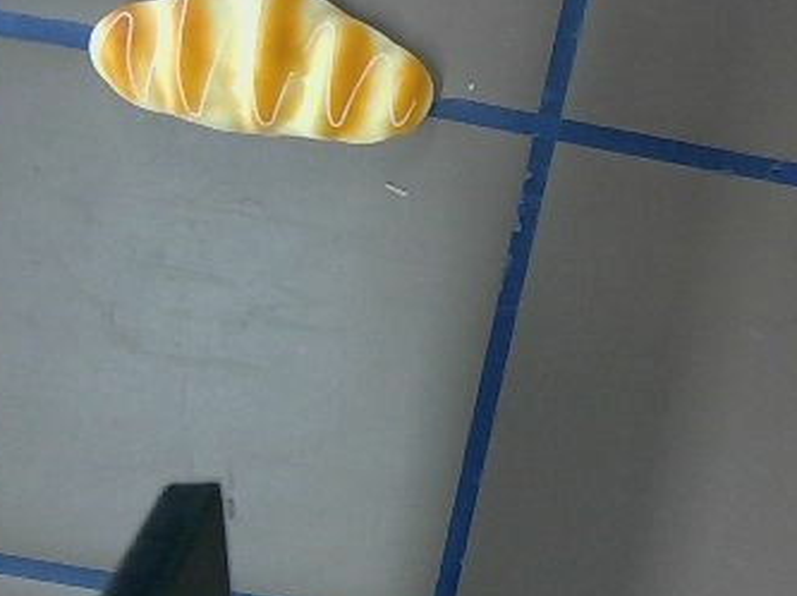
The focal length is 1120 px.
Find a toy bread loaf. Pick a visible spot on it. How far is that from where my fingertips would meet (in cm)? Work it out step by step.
Where the fingertips would meet: pixel (562, 507), depth: about 15.9 cm
Toy bread loaf: pixel (264, 63), depth: about 42.9 cm
Forward = object depth - fingertip depth = 42.9 - 15.9 = 27.0 cm
Right of the fingertips: about -9.5 cm
Down from the fingertips: about -10.5 cm
Distance = sqrt(forward^2 + right^2 + down^2) = sqrt(27.0^2 + (-9.5)^2 + (-10.5)^2) = 30.5 cm
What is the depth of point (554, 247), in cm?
47.8
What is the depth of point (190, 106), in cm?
43.4
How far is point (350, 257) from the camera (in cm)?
47.6
